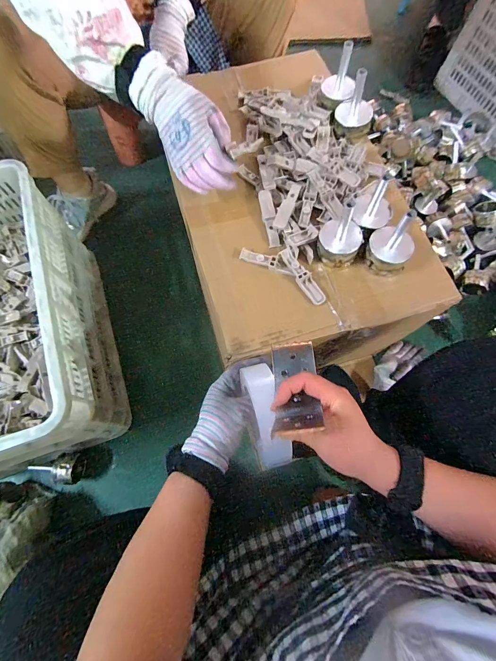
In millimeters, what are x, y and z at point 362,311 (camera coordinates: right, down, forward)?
(168, -28, 467)

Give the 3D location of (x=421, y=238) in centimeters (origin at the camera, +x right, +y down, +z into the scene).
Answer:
(26.6, -14.1, 48.8)

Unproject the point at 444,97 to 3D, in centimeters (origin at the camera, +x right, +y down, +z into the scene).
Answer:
(71.8, -85.4, 116.4)

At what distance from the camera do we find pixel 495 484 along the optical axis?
1.016 ft

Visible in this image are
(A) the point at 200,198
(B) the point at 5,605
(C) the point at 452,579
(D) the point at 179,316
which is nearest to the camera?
(C) the point at 452,579

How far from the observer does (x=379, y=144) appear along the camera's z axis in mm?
1011

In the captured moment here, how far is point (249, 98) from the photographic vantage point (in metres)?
0.605

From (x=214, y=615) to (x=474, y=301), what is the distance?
92.1 cm

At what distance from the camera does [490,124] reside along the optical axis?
3.499 ft

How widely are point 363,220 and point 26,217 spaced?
1.908ft

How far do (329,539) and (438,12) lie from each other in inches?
62.93

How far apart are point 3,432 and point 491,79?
5.304 feet

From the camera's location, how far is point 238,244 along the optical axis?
1.674ft

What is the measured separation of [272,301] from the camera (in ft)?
1.561

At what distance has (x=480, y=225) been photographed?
0.882m

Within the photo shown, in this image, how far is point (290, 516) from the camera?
0.385 m

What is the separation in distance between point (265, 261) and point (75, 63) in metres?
0.379

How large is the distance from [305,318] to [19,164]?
0.621 meters

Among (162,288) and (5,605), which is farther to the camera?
(162,288)

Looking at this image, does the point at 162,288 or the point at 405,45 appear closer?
the point at 162,288

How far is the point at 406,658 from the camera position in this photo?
0.701ft

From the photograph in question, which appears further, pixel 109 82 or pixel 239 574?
pixel 109 82

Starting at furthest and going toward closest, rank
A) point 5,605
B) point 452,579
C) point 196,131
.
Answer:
1. point 196,131
2. point 5,605
3. point 452,579
